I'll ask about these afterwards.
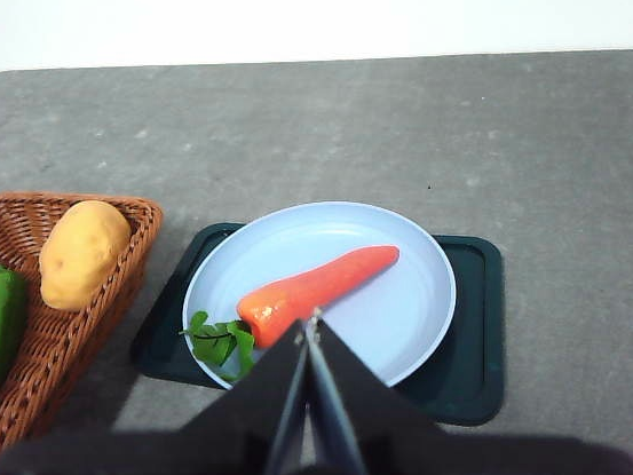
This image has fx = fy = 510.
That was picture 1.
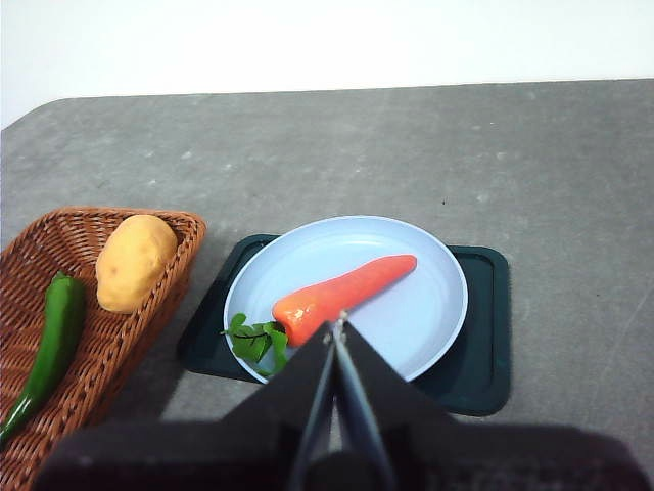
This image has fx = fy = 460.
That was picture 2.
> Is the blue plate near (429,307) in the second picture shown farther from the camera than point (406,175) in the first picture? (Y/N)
N.
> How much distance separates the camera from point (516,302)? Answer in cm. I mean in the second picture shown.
38.1 centimeters.
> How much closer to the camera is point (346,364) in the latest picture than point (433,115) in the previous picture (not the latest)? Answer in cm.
48.2 centimeters.
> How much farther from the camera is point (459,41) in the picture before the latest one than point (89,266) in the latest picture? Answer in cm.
20.0 centimeters.
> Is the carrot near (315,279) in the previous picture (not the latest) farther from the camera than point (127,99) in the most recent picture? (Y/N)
N.
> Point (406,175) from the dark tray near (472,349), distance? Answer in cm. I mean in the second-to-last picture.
21.1 centimeters.
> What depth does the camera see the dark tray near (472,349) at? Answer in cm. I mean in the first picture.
35.1 centimeters.
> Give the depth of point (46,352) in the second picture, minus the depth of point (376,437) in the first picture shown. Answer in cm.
30.6 centimeters.
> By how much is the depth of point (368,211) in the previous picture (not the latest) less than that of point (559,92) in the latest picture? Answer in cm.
19.2 centimeters.
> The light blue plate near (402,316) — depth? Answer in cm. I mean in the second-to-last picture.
37.5 centimeters.
